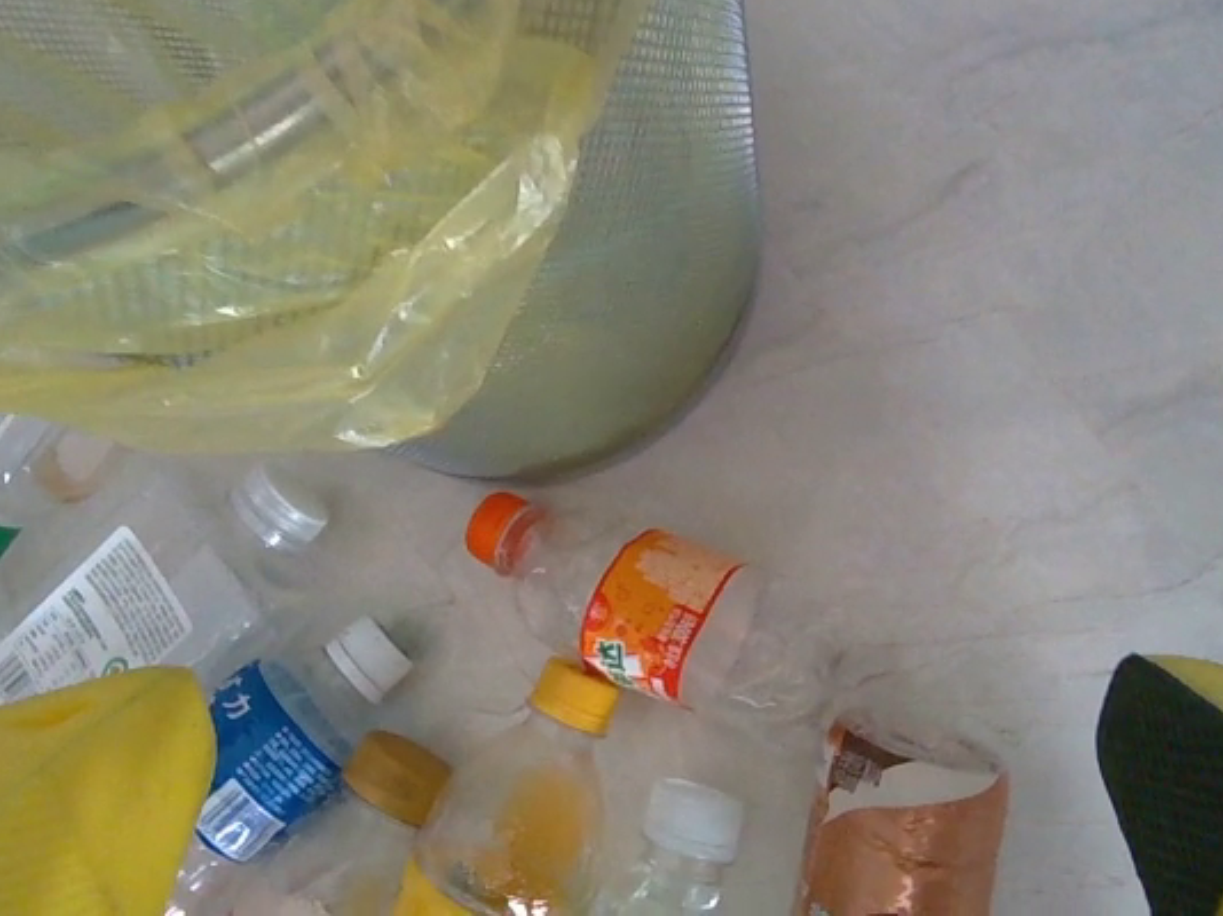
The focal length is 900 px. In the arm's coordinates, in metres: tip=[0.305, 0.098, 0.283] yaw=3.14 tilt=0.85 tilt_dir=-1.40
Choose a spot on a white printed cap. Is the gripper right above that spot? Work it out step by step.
White printed cap: at (692, 818)
Spot straight below the gripper: (787, 715)
Gap right in the picture ≈ -0.034 m
Gap up in the picture ≈ -0.033 m
Picture right, in the arm's axes = (cos(yaw), sin(yaw)) = (cos(3.14), sin(3.14)) = (-1.000, 0.002)
Picture up, in the arm's axes = (-sin(yaw), cos(yaw)) = (-0.002, -1.000)
Move = gap right × picture right + gap up × picture up = -0.034 × (-1.000, 0.002) + (-0.033) × (-0.002, -1.000) = (0.034, 0.033) m
New position = tip + move = (0.305, 0.098) + (0.034, 0.033) = (0.339, 0.131) m
Distance to move = √(0.034² + 0.033²) = 0.047 m
Lined up (within 0.02 m)? 0.047 ≥ 0.02, so no
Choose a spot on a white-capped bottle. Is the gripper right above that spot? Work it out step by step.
White-capped bottle: at (163, 573)
Spot straight below the gripper: (787, 715)
Gap right in the picture ≈ -0.248 m
Gap up in the picture ≈ 0.056 m
Picture right, in the arm's axes = (cos(yaw), sin(yaw)) = (cos(3.14), sin(3.14)) = (-1.000, 0.002)
Picture up, in the arm's axes = (-sin(yaw), cos(yaw)) = (-0.002, -1.000)
Move = gap right × picture right + gap up × picture up = -0.248 × (-1.000, 0.002) + 0.056 × (-0.002, -1.000) = (0.248, -0.056) m
New position = tip + move = (0.305, 0.098) + (0.248, -0.056) = (0.553, 0.042) m
Distance to move = √(0.248² + (-0.056)²) = 0.254 m
Lined up (within 0.02 m)? 0.254 ≥ 0.02, so no
